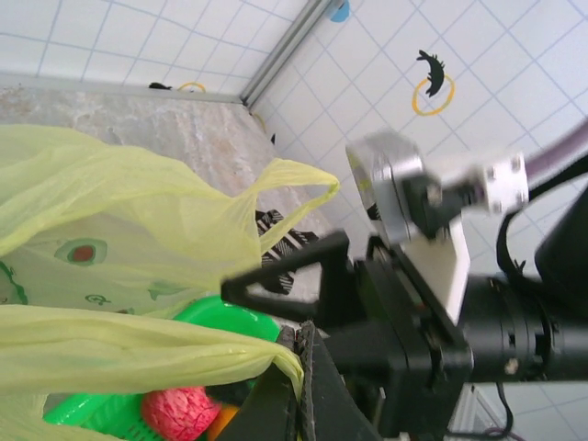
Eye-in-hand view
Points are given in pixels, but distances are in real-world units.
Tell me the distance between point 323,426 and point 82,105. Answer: 22.3 in
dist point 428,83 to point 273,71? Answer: 13.1 in
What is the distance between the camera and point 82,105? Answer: 19.5 in
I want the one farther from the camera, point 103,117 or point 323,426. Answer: point 103,117
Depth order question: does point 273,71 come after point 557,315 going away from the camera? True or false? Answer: true
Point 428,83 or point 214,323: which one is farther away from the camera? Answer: point 428,83
